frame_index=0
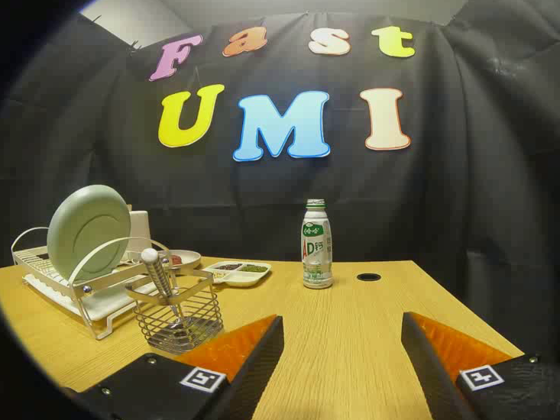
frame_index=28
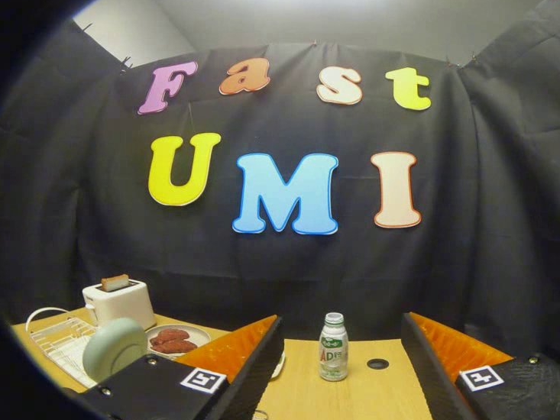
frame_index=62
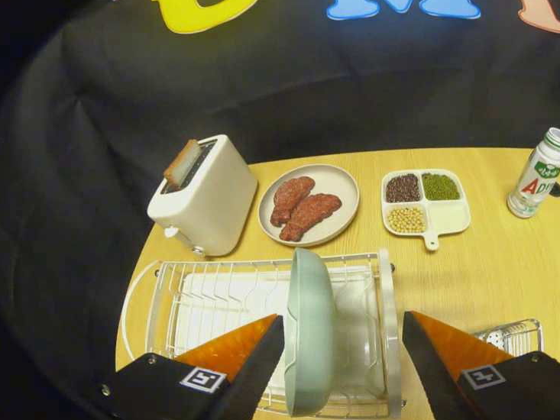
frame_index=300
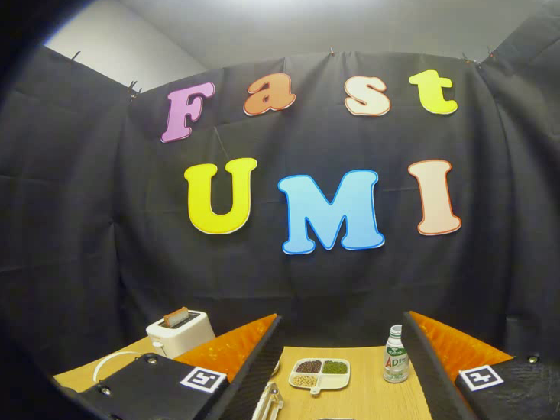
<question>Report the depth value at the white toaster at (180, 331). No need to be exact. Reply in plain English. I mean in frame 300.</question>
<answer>The white toaster at (180, 331) sits about 57 cm away.</answer>
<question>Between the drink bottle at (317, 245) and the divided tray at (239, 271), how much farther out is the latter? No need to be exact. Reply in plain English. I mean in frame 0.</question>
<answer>The divided tray at (239, 271) sits 10 cm further back.</answer>
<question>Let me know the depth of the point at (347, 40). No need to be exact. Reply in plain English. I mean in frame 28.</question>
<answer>It's about 86 cm away.</answer>
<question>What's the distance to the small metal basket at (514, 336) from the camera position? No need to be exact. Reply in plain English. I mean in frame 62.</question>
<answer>It's 17 cm away.</answer>
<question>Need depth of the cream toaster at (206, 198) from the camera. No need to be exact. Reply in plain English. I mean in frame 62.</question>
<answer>Its depth is about 41 cm.</answer>
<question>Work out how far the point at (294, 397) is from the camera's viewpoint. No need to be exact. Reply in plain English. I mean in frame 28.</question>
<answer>Roughly 36 cm from the viewpoint.</answer>
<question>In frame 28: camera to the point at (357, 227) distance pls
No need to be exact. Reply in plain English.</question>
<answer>74 cm from the camera.</answer>
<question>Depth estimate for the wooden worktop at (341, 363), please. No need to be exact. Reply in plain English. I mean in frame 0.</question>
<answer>The camera is 20 cm from the wooden worktop at (341, 363).</answer>
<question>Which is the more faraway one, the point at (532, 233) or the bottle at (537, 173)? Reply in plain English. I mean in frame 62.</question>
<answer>The point at (532, 233) lies farther out.</answer>
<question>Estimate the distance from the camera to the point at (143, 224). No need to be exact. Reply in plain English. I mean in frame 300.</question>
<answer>That's 95 cm.</answer>
